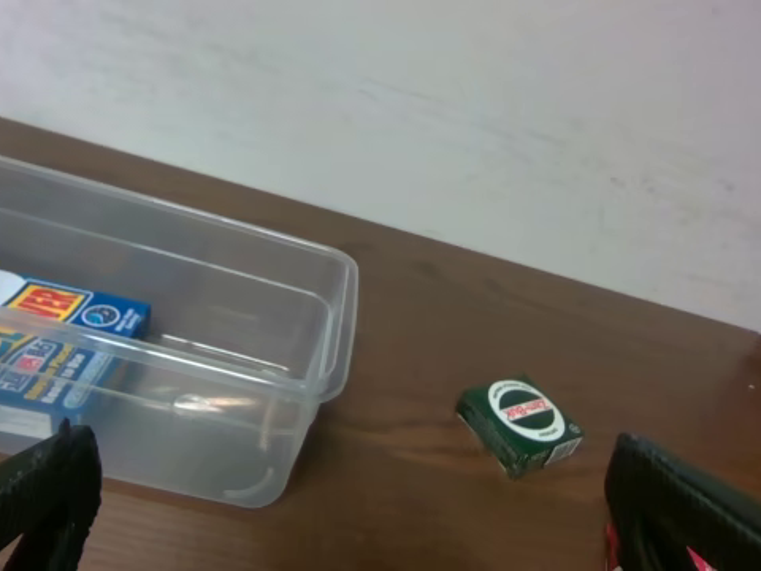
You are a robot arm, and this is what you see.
Can you tell me the distance from the gripper's fingers to the small green box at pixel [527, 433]? Report lengths in centimetres. Reply in plain English.
Answer: Roughly 27.7 centimeters.
